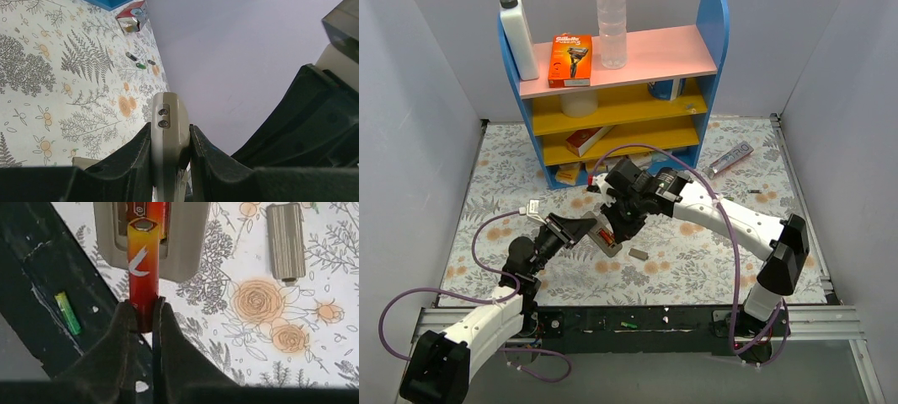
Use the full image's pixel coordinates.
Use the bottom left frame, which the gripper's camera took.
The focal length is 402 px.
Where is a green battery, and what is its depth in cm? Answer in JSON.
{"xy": [65, 313], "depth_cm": 37.8}
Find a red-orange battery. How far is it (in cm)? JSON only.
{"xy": [142, 264], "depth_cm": 12.9}
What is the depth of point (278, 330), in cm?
33.0
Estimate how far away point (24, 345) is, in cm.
41.3
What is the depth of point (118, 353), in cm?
9.5
